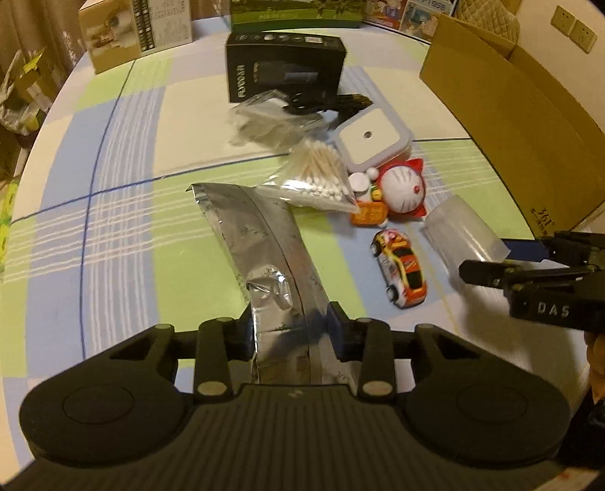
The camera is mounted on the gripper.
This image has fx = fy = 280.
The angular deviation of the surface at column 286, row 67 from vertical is 5°.
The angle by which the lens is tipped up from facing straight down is 27°.
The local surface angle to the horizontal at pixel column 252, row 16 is 89°.
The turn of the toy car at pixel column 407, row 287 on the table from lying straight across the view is 75°.
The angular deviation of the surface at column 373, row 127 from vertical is 49°.
